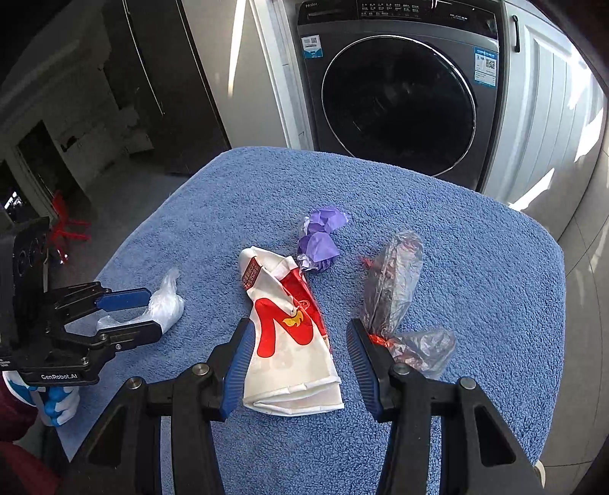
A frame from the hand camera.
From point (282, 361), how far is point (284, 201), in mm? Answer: ~191 millimeters
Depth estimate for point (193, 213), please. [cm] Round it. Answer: ~31 centimeters
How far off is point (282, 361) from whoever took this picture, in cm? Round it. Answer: ~14 centimeters
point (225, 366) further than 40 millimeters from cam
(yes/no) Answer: Yes
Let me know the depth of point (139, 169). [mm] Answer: ~2058 millimeters
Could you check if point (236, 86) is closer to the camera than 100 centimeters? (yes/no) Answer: Yes
